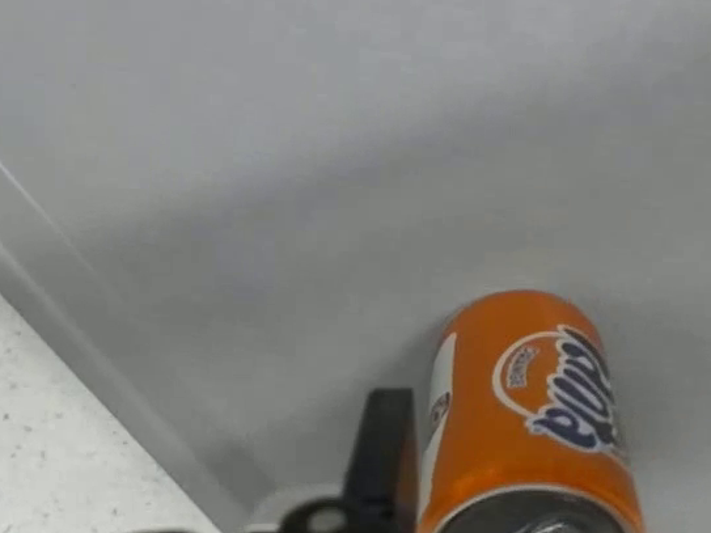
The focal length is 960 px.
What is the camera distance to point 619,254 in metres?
0.294

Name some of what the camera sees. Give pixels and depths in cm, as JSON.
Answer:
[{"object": "can", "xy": [524, 418], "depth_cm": 23.2}]

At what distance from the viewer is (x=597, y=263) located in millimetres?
296

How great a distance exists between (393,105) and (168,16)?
0.067 meters

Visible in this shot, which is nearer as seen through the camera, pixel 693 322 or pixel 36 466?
pixel 693 322

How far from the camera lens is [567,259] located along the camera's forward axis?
297mm

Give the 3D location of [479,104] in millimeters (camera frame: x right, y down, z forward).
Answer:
(37, -48, 281)

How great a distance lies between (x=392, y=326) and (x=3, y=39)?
0.141 metres

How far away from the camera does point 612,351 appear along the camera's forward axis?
1.011 ft

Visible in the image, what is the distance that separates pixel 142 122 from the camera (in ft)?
0.977

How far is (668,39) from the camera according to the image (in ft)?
0.874

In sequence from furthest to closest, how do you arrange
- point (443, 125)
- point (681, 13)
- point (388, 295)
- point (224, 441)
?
point (224, 441)
point (388, 295)
point (443, 125)
point (681, 13)

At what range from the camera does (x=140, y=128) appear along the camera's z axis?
0.979 ft

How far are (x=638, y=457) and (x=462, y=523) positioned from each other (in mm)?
130

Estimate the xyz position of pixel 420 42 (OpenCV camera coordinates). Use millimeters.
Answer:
(19, -64, 277)

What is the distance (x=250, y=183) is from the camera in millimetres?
301

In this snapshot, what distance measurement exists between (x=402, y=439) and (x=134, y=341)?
20.1 centimetres

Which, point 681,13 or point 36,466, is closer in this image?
point 681,13
